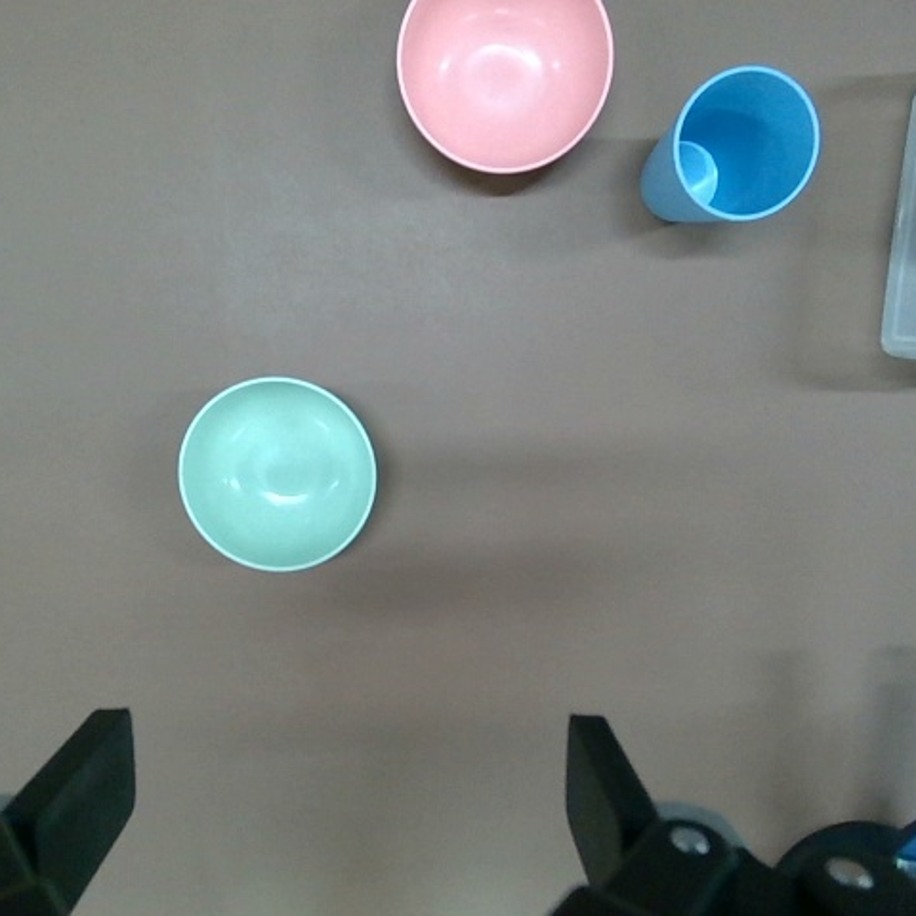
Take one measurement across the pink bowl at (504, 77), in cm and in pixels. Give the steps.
Actual span ≈ 13.0 cm
Edge pixels: (401, 86), (607, 86)
Span in the image = 607 − 401 = 206 px
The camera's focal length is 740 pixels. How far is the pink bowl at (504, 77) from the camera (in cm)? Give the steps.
Depth = focal length × actual span ÷ span in the image = 740 × 13.0 ÷ 206 = 46.7 cm
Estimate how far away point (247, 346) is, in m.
0.541
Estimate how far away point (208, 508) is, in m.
0.526
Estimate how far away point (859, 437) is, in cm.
54.9
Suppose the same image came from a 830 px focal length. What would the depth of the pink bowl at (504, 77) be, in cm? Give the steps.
Depth = focal length × actual span ÷ span in the image = 830 × 13.0 ÷ 206 = 52.4 cm
